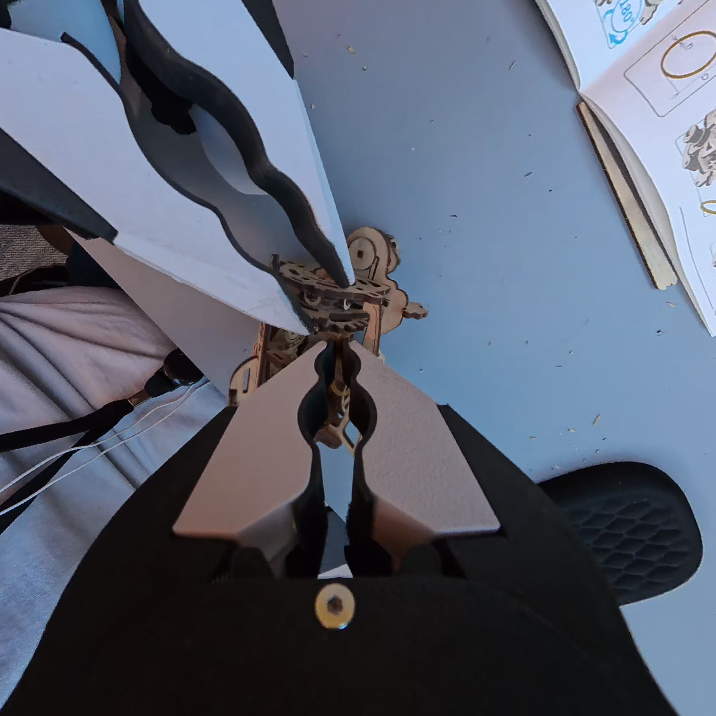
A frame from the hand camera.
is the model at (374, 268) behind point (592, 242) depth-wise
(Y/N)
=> N
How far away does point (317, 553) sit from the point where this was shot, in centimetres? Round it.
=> 26 centimetres
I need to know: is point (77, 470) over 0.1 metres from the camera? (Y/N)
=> Y
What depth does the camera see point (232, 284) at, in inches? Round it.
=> 4 inches
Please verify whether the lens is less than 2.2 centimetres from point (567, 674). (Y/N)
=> N
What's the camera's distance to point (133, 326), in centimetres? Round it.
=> 28 centimetres
